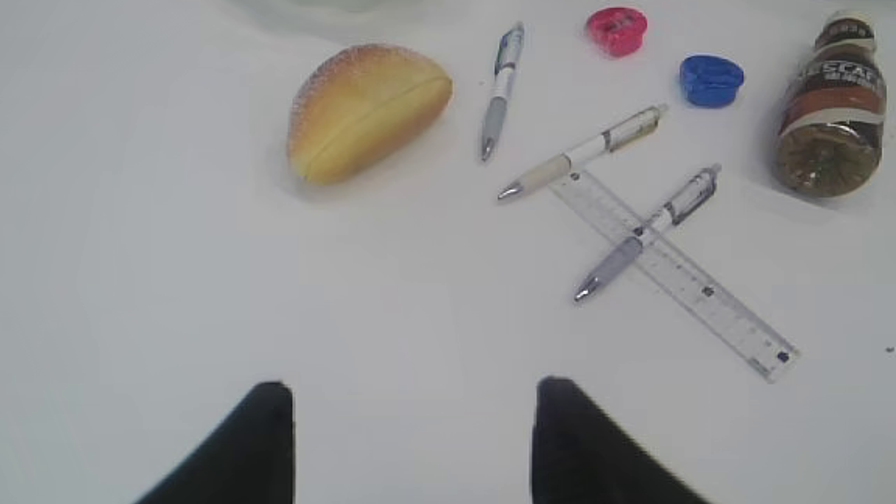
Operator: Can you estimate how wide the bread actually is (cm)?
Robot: 6.6cm
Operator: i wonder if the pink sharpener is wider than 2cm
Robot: yes
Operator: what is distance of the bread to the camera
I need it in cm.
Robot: 44.2cm
